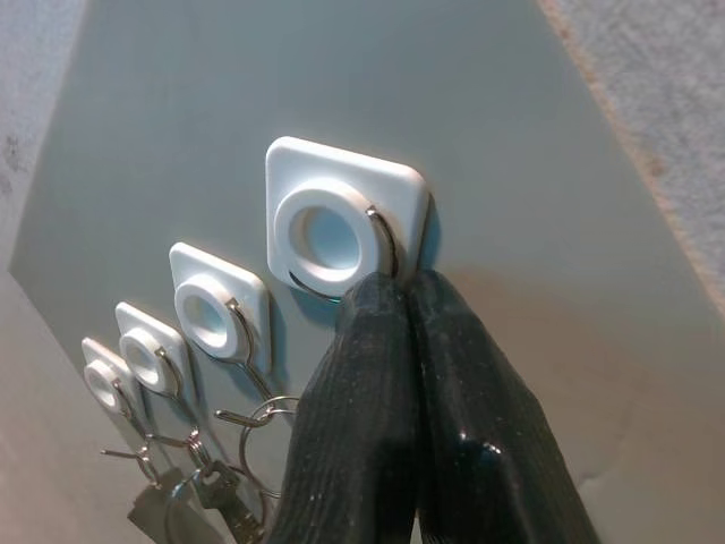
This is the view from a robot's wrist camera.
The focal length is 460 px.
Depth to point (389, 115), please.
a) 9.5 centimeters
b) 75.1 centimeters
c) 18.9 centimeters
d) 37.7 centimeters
a
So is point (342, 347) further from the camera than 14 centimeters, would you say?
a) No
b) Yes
a
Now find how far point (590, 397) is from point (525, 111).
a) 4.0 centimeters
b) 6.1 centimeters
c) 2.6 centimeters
b
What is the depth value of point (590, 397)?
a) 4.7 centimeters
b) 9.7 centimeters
b
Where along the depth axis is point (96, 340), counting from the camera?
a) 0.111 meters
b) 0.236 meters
b
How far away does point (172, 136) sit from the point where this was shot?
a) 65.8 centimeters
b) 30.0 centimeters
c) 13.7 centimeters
c
